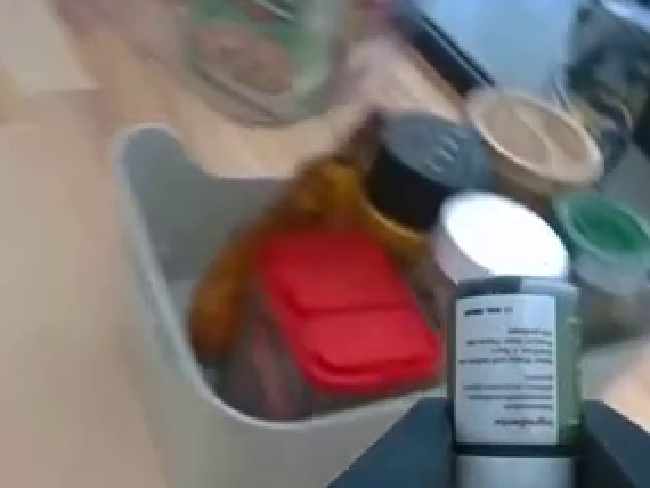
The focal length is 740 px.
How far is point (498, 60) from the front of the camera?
276.4 cm

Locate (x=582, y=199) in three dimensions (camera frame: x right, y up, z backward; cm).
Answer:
(9.9, 1.7, -27.5)

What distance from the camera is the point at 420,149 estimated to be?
25.9 centimetres

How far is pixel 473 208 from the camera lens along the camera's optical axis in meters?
0.250

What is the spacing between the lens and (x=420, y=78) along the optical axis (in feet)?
1.817

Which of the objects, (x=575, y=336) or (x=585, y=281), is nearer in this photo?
(x=575, y=336)

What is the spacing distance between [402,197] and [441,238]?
0.081 ft

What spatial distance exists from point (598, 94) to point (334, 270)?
2.686m

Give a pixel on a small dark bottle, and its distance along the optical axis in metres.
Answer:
(514, 379), 0.087 metres

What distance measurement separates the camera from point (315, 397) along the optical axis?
220 mm

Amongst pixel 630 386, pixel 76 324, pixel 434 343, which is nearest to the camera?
pixel 434 343

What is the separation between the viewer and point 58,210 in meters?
0.360

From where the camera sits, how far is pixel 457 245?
235 mm

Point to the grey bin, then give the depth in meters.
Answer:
[222, 434], 0.208 meters

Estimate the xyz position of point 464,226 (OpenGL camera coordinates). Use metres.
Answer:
(0.046, 0.006, -0.241)

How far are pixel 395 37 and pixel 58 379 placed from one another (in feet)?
1.000

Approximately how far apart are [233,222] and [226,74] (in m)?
0.154

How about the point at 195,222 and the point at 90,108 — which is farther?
the point at 90,108

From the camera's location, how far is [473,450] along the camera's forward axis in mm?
87
